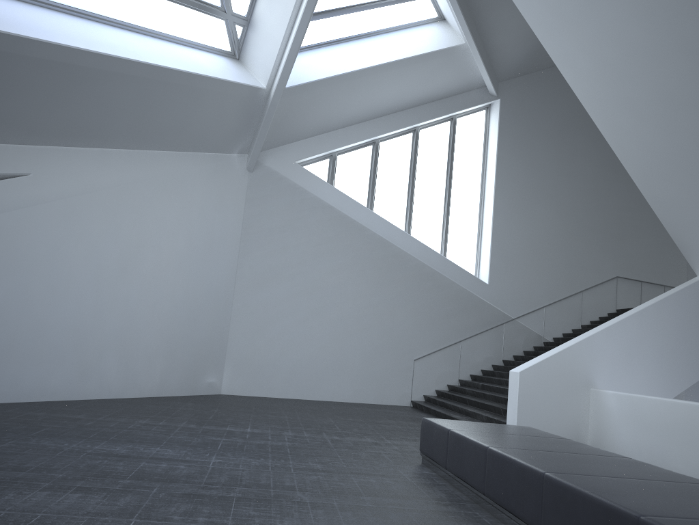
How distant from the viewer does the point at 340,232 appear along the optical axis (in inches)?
642

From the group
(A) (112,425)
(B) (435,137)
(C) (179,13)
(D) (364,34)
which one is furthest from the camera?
(B) (435,137)

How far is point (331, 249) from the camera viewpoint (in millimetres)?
16145

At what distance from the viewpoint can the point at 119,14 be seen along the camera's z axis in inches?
419

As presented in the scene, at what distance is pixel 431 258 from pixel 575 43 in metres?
8.00

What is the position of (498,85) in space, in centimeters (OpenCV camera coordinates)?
(468, -556, 1899)

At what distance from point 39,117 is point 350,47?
8.12m

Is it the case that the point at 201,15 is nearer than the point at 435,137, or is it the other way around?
the point at 201,15

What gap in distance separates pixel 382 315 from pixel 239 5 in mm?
8504

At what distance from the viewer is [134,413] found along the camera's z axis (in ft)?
31.8

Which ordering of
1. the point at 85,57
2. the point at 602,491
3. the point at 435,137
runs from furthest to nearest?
1. the point at 435,137
2. the point at 85,57
3. the point at 602,491

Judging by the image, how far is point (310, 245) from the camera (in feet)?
52.2

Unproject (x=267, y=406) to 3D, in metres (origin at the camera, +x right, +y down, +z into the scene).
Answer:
(-1.74, 3.06, 12.89)

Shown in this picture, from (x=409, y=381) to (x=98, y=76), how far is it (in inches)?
430

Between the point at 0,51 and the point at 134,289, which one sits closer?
the point at 0,51

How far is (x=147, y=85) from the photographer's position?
10887 millimetres

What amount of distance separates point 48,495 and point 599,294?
18.5 metres

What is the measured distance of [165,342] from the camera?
1278 cm

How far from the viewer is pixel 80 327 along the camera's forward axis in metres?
10.7

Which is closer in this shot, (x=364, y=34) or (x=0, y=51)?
(x=0, y=51)

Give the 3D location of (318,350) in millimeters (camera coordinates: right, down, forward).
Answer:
(-807, 2279, 15729)

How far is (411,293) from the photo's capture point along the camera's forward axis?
17012 millimetres

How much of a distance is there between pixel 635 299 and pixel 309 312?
11.8 meters
